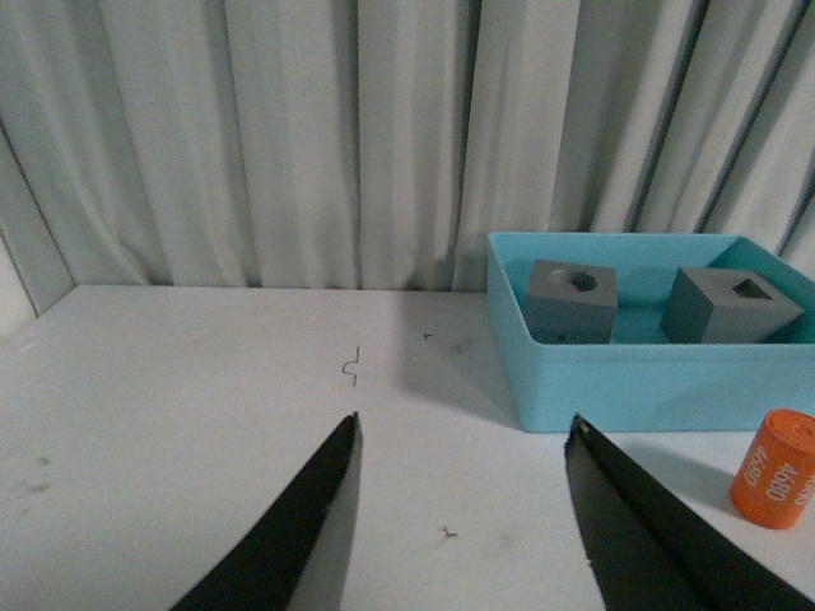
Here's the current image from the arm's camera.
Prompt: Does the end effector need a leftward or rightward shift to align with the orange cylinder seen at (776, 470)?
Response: Right.

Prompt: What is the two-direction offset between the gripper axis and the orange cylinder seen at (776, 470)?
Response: Right: 25.0 cm, then down: 20.3 cm.

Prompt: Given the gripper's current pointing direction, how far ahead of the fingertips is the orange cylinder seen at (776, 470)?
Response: 17.2 cm.

